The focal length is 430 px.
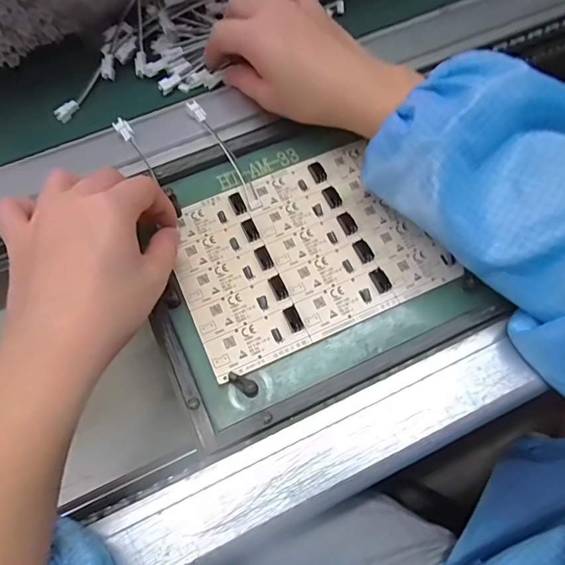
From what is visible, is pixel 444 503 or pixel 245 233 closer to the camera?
pixel 245 233

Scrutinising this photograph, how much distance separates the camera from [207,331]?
11.16 inches

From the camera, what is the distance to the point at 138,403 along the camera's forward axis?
0.417 metres

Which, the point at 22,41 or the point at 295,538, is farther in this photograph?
the point at 295,538

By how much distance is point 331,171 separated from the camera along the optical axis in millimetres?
327

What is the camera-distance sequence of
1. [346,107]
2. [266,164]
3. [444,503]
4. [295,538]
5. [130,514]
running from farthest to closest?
1. [444,503]
2. [295,538]
3. [266,164]
4. [346,107]
5. [130,514]

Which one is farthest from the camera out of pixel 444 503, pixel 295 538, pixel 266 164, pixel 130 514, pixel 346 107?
pixel 444 503

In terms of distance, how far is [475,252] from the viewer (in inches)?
9.68

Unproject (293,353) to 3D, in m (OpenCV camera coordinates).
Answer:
(0.007, 0.046, 0.279)

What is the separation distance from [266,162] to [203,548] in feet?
0.844

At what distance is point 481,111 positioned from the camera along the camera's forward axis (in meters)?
0.224

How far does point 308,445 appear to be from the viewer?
0.821 feet

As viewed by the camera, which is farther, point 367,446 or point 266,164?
point 266,164

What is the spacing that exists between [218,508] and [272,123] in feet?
0.872

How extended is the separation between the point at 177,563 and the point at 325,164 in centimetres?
27.4

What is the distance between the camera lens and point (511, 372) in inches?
10.46

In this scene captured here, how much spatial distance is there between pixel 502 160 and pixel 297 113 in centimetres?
13.5

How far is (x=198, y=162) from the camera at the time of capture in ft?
1.047

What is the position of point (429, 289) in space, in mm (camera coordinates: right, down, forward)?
(100, 5, 294)

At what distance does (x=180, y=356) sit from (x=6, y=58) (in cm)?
28.9

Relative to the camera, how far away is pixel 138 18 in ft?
1.161

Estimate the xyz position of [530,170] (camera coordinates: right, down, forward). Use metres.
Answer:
(0.139, -0.063, 0.241)

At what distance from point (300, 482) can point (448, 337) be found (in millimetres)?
128
